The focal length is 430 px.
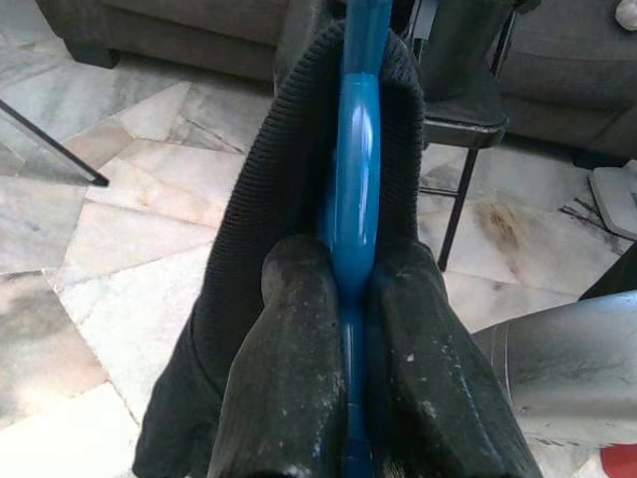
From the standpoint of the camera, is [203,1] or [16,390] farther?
[203,1]

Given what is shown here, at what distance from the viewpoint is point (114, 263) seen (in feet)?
2.909

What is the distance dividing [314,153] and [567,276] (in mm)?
1134

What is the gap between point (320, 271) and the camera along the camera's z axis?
0.078 metres

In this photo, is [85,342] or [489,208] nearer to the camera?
[85,342]

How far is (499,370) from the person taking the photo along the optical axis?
338 mm

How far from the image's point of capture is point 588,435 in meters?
0.304

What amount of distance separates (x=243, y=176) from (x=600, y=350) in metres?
0.288

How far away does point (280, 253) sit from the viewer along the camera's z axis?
85mm

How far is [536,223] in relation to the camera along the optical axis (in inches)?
44.79

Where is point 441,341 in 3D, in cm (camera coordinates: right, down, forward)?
(1.8, 1.5, 6.2)

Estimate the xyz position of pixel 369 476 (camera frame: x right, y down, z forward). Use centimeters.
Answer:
(0.9, 4.0, 7.3)

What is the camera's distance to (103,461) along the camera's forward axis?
68.3 cm

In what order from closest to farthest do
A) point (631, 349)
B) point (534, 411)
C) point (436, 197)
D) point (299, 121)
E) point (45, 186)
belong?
1. point (299, 121)
2. point (631, 349)
3. point (534, 411)
4. point (45, 186)
5. point (436, 197)

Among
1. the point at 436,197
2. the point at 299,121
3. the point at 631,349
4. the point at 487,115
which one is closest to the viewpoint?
the point at 299,121

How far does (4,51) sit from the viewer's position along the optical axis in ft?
4.007

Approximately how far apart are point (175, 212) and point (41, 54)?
728 mm

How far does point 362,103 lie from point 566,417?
1.036 feet

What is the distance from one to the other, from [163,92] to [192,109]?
0.361 ft

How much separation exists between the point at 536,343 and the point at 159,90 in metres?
1.206

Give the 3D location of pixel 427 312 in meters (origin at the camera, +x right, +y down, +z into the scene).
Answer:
(0.017, 0.011, 0.067)

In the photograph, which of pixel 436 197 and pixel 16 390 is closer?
pixel 16 390

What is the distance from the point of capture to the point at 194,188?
103.7cm
